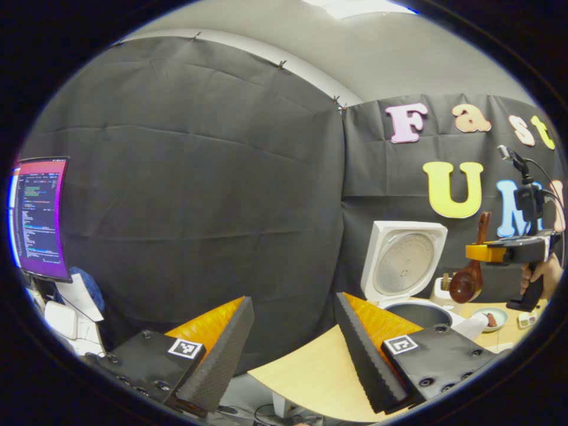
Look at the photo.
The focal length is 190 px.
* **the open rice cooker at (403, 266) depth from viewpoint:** 471 millimetres.
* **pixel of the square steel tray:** Not visible.
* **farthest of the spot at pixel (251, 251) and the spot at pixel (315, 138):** The spot at pixel (315, 138).
